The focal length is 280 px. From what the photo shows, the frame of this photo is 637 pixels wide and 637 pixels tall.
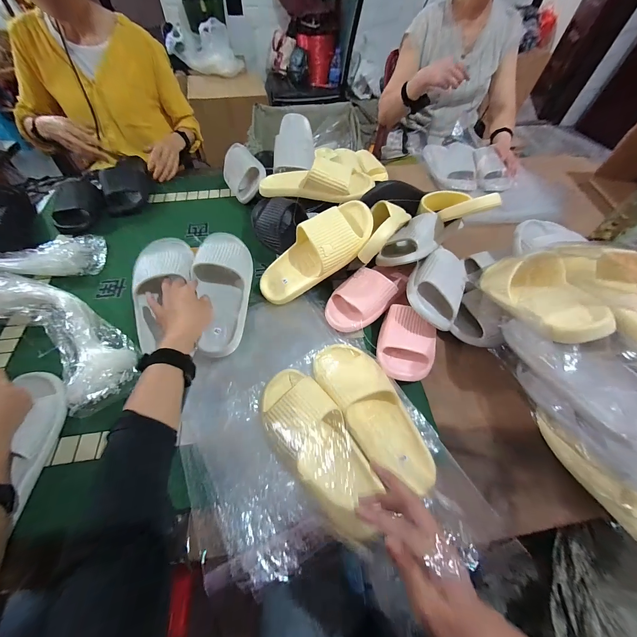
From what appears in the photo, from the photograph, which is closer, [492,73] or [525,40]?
[492,73]

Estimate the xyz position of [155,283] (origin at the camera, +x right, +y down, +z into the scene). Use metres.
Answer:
(-0.288, -0.062, 0.486)

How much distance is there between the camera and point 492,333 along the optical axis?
51.1 cm

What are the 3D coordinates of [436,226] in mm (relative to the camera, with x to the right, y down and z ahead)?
(238, -184, 555)

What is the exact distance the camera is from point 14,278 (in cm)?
55.2

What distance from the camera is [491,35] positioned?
891 mm

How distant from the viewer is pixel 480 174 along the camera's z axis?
0.79 metres

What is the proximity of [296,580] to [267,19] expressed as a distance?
2.46 m

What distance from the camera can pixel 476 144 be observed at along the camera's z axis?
2.895 ft

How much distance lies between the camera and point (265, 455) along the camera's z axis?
1.321ft

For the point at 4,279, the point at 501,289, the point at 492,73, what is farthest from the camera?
the point at 492,73

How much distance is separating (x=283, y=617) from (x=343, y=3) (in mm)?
2489

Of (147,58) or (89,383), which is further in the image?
(147,58)

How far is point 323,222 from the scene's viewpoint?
20.40 inches

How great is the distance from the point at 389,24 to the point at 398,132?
3.462 ft

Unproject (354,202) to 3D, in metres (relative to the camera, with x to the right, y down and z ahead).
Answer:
(0.071, -0.228, 0.540)

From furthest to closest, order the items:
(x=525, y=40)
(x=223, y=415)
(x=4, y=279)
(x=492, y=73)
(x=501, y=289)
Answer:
1. (x=525, y=40)
2. (x=492, y=73)
3. (x=4, y=279)
4. (x=501, y=289)
5. (x=223, y=415)

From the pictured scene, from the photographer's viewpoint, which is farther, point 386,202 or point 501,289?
point 386,202

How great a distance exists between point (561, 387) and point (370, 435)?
28.0 cm

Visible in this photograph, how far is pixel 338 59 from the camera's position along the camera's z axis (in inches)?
64.72

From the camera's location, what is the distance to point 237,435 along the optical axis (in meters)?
0.41

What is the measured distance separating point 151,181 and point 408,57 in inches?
36.98

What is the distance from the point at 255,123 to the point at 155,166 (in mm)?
499
